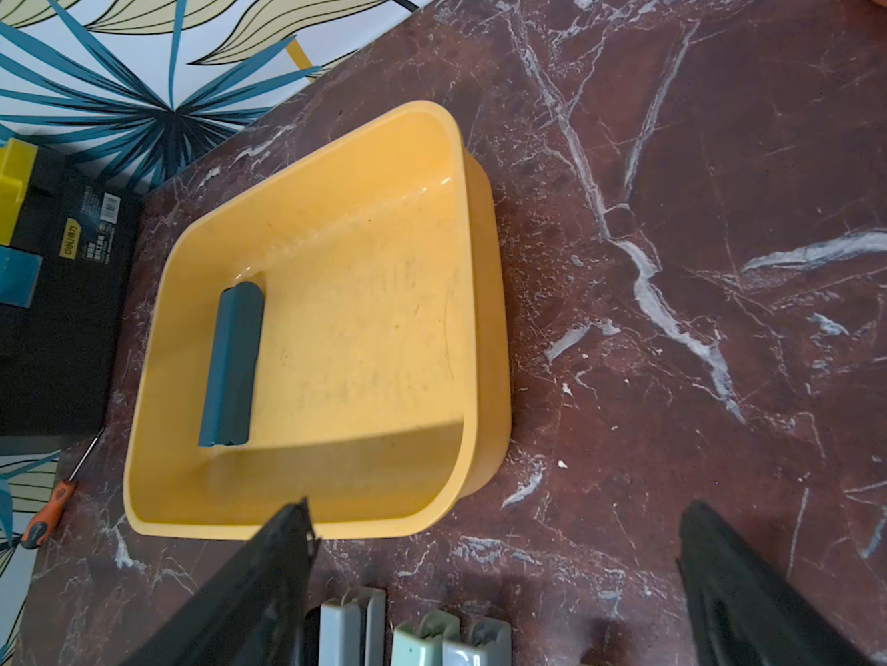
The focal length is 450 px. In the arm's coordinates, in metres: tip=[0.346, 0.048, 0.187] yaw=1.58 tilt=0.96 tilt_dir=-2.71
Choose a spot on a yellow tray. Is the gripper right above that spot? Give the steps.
Yellow tray: pixel (361, 237)
Going straight down, the gripper lands at: (661, 490)
Error right in the picture ≈ -0.231 m
Error up in the picture ≈ 0.186 m
Picture right, in the arm's axes = (cos(yaw), sin(yaw)) = (cos(1.58), sin(1.58)) = (-0.009, 1.000)
Picture up, in the arm's axes = (-sin(yaw), cos(yaw)) = (-1.000, -0.009)
Move = error right × picture right + error up × picture up = -0.231 × (-0.009, 1.000) + 0.186 × (-1.000, -0.009) = (-0.184, -0.233) m
Target = tip + move = (0.346, 0.048) + (-0.184, -0.233) = (0.162, -0.185) m
Distance to move = √((-0.184)² + (-0.233)²) = 0.297 m
Lined up (within 0.02 m)? 0.297 ≥ 0.02, so no
